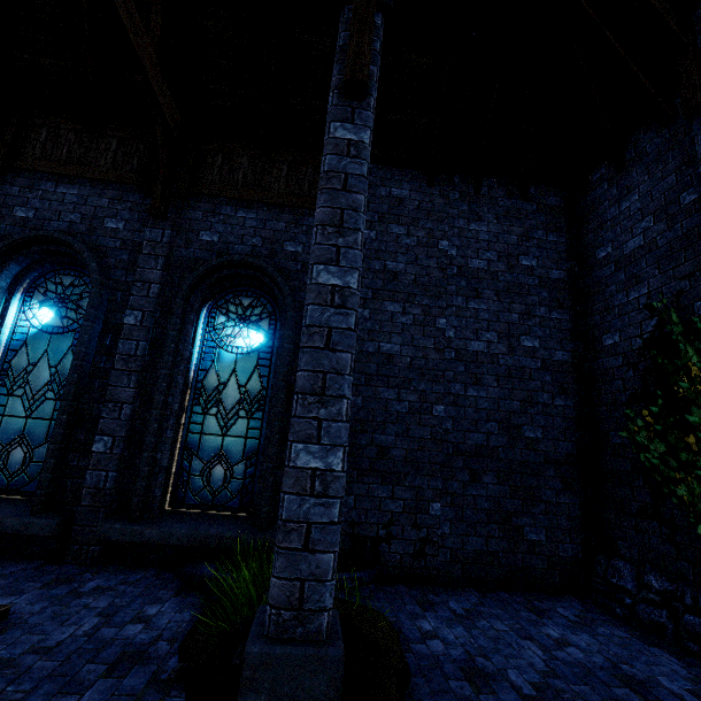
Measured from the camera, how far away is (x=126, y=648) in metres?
3.19

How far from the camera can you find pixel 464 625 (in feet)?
13.9

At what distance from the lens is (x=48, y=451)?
198 inches

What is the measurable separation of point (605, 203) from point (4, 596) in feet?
32.6

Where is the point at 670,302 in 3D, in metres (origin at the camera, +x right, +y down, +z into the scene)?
(4.31, -0.64, 4.98)

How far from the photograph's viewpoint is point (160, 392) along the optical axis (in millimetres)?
5353

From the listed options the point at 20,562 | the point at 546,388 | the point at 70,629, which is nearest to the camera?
the point at 70,629

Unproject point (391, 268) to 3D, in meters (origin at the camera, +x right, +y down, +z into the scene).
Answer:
(0.72, -1.45, 6.51)

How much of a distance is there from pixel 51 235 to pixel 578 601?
9664 mm

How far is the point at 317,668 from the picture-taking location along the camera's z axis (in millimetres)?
2525

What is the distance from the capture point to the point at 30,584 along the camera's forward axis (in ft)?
13.9

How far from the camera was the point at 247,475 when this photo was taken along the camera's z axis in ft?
19.1

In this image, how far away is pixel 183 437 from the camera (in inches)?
231

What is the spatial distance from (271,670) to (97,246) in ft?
21.1

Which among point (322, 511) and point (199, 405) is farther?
point (199, 405)

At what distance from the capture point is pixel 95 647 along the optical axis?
3.17 meters

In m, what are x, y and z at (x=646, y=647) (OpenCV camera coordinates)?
(3.32, 3.33, 4.11)

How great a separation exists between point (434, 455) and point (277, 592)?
3.64 meters

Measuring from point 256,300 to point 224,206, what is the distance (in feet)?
5.68

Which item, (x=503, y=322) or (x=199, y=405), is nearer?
(x=199, y=405)

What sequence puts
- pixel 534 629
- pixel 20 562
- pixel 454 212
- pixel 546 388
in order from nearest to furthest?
1. pixel 534 629
2. pixel 20 562
3. pixel 546 388
4. pixel 454 212

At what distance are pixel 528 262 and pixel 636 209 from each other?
1.67 meters

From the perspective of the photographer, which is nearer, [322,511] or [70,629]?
[322,511]
